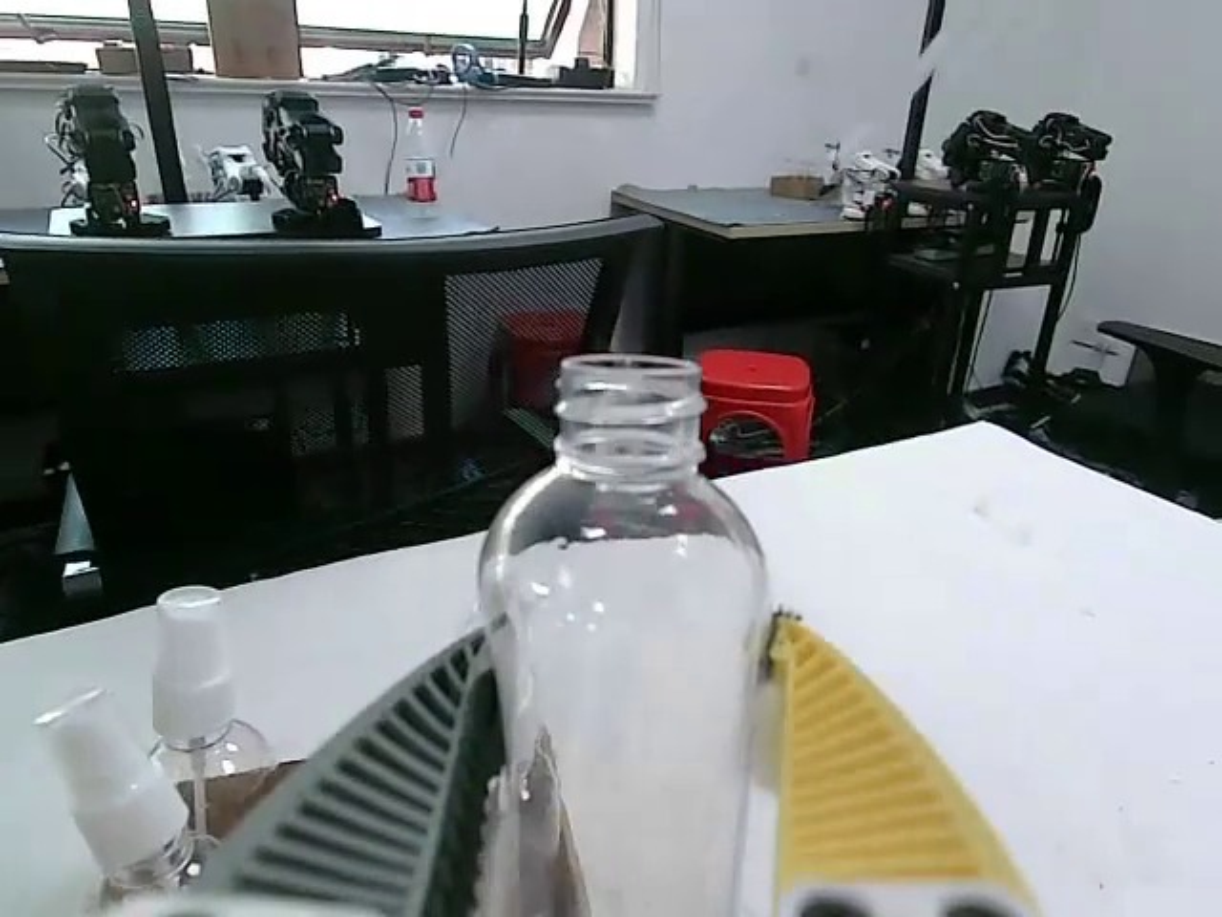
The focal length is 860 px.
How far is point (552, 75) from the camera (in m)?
2.144
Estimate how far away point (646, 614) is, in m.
0.111
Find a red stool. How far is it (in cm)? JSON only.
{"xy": [757, 392], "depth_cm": 168.5}
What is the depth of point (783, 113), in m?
2.447
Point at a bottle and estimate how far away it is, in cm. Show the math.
Pixel: (621, 568)
Edge pixels: (489, 636), (764, 636)
Size in the image = 764 - 489 = 275 px
Real size ≈ 3.8 cm
Distance = focal length * real size / size in the image = 860 * 3.8 / 275 = 11.9 cm
